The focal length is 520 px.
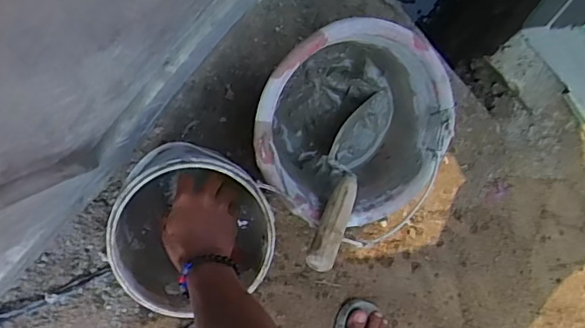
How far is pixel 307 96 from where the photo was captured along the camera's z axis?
0.712 meters

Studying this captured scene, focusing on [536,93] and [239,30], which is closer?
[239,30]

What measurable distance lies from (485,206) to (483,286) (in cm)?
13.5

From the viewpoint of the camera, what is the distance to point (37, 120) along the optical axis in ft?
1.144

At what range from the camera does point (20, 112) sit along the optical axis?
30.5cm

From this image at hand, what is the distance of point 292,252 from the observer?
784mm

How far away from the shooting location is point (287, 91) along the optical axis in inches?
28.15

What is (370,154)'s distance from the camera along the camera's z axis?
72.8 cm

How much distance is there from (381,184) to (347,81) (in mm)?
149

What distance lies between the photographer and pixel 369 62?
2.277 ft

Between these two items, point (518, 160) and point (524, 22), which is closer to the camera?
point (524, 22)

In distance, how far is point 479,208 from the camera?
883mm

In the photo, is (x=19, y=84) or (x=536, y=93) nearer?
(x=19, y=84)

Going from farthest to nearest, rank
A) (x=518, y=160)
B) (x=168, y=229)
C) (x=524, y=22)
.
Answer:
(x=518, y=160), (x=524, y=22), (x=168, y=229)

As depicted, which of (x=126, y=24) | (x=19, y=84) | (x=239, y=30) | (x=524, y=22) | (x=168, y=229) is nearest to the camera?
(x=19, y=84)

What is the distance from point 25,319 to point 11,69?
59.4 centimetres

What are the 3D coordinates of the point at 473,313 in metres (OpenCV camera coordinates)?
(0.301, 0.249, 0.859)

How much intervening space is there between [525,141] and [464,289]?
0.891 feet

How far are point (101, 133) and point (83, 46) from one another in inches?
9.98

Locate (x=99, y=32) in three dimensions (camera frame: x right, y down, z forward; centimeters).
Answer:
(-12.1, -8.3, 32.5)

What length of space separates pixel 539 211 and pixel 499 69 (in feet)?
0.881

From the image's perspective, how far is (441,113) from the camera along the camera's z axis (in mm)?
647

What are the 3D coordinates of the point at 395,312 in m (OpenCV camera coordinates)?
(0.169, 0.245, 0.850)
